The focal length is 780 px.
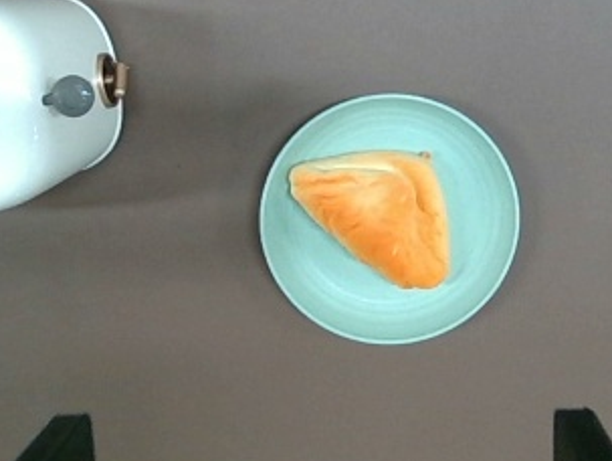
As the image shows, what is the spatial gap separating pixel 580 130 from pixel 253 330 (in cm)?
31.0

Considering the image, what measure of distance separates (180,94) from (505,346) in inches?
13.15

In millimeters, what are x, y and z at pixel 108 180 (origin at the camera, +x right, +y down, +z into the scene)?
(-154, -40, 629)

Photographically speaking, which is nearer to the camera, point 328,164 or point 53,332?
point 328,164

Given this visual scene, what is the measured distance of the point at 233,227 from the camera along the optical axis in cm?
63.4

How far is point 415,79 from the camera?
1.934 feet

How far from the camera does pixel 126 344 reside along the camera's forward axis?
0.669 meters

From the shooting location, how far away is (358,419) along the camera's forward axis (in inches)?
26.60

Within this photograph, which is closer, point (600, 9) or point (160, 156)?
point (600, 9)

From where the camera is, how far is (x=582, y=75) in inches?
22.82

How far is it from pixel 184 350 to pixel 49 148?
247 mm

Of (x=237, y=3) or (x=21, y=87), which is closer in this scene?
(x=21, y=87)

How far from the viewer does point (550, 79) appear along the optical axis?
58.2 centimetres

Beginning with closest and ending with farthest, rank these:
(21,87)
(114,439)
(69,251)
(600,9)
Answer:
(21,87) < (600,9) < (69,251) < (114,439)

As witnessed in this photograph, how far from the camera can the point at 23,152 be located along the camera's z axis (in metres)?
0.461

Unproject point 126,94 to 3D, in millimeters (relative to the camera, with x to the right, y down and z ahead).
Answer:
(-138, -106, 607)

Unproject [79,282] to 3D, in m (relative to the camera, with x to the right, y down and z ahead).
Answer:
(-0.180, 0.039, 0.655)

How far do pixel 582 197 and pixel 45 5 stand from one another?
425 mm

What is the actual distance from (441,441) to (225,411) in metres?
0.184

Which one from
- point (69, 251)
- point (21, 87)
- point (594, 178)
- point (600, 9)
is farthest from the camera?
point (69, 251)

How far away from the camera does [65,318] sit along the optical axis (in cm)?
66.5

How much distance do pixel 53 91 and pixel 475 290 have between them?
1.147ft

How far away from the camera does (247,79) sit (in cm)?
59.8
